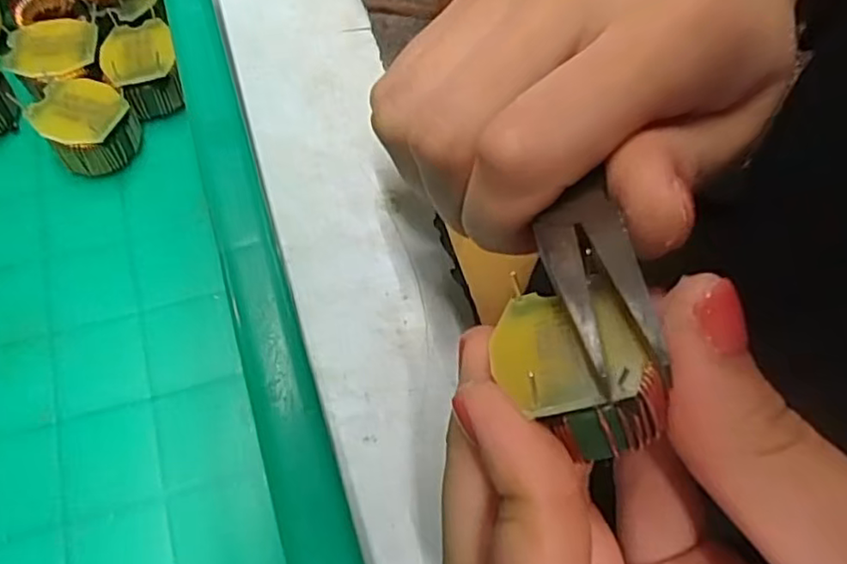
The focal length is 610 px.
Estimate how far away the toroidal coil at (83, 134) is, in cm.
20.2
